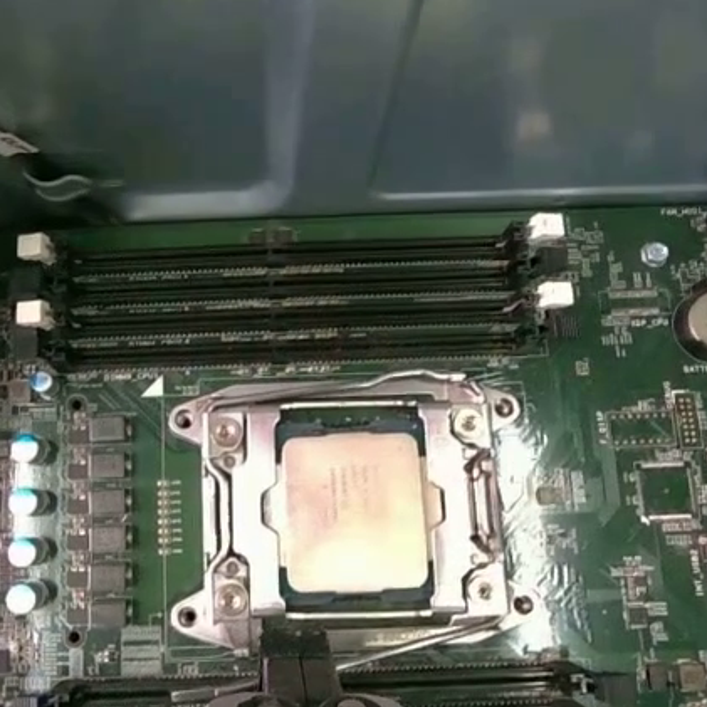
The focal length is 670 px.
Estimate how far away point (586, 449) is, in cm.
19.4
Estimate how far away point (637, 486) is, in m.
0.19
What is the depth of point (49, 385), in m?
0.19
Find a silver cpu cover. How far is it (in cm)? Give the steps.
Pixel: (356, 516)
Edges: (203, 517), (499, 503)
Span in the image = √((499 - 203)² + (517 - 503)²) = 296 px
Real span ≈ 8.3 cm
Depth = focal length × real span / span in the image = 670 × 8.3 / 296 = 18.8 cm
